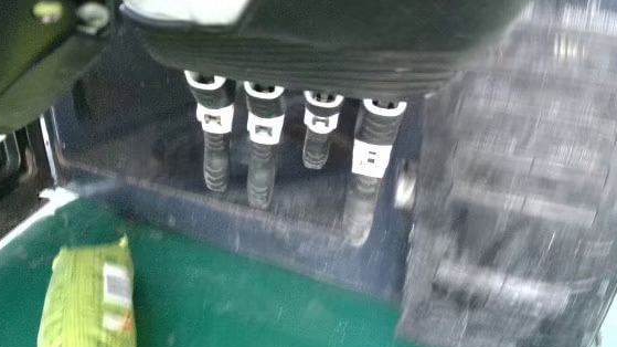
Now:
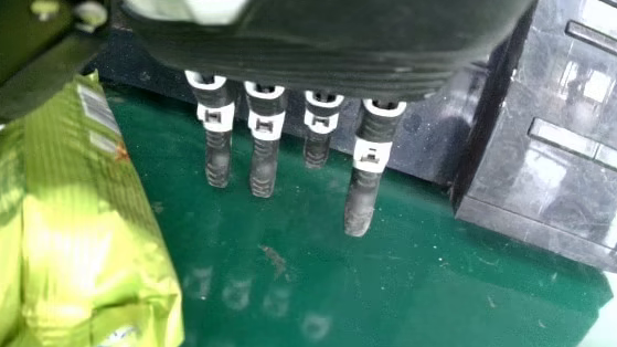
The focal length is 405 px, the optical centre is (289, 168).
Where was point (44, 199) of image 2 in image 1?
out of view
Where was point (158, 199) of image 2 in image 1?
[171, 331]
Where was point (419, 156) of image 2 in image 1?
[380, 280]
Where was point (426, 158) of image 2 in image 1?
[385, 282]
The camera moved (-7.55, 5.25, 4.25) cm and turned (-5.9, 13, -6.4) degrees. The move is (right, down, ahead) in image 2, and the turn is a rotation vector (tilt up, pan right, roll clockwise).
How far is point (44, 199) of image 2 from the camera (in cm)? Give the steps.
Match in image 1: out of view, so can't triangulate
Depth by eye ≈ 7.7 cm
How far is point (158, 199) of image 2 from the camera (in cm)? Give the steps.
Match in image 1: (171, 331)
Lens distortion: too large to triangulate
Depth by eye ≈ 17.5 cm
